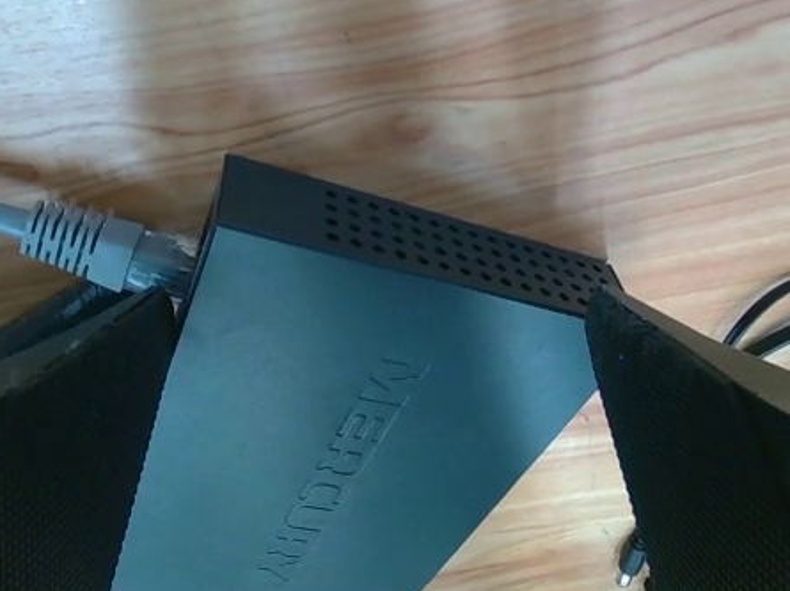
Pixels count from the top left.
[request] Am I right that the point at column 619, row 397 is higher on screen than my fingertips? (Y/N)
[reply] N
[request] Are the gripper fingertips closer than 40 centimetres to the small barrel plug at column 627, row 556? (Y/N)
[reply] Y
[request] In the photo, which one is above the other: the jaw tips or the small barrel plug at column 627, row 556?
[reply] the jaw tips
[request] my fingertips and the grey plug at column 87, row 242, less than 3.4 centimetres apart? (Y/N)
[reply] N
